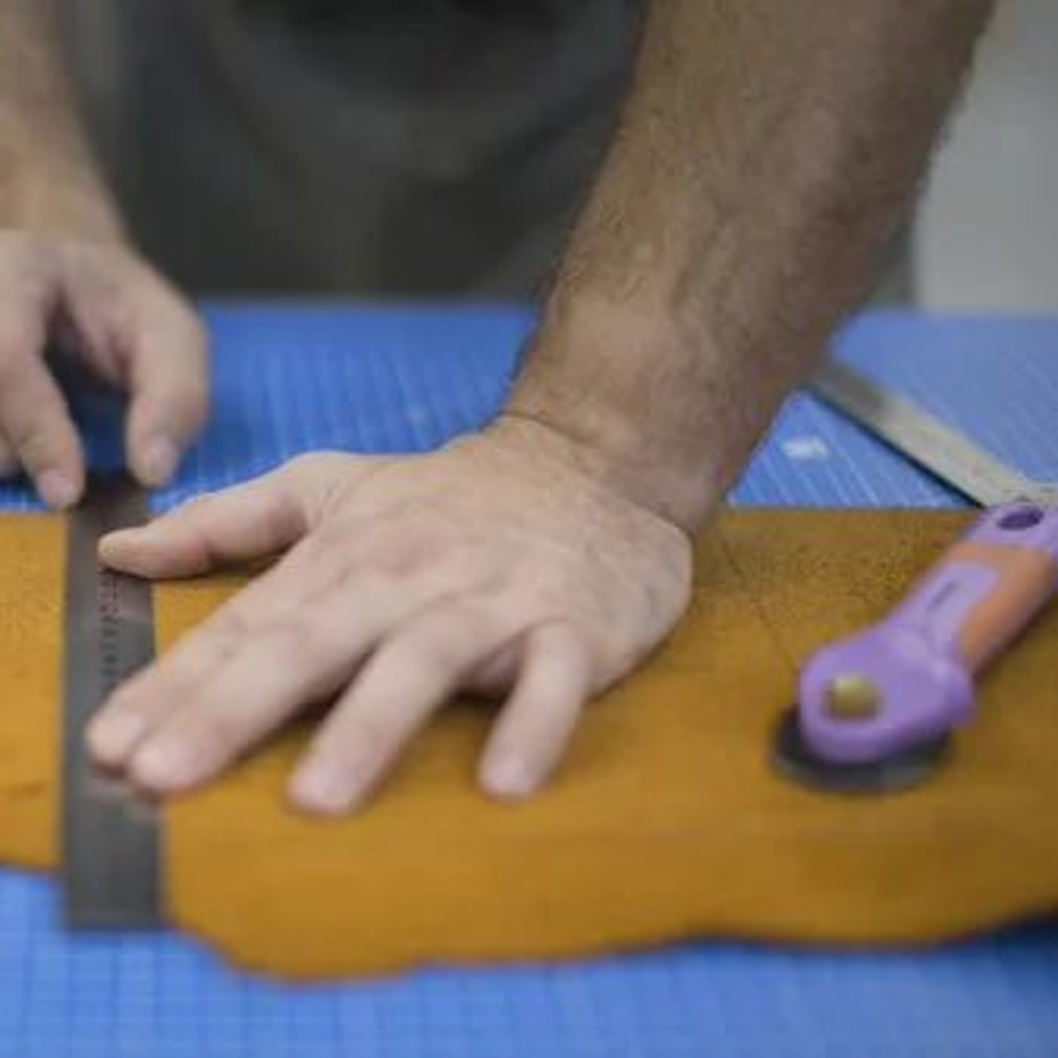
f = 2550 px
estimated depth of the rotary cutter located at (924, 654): 70.8 centimetres
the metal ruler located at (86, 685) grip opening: 3.1 centimetres
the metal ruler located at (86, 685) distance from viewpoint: 75.6 centimetres
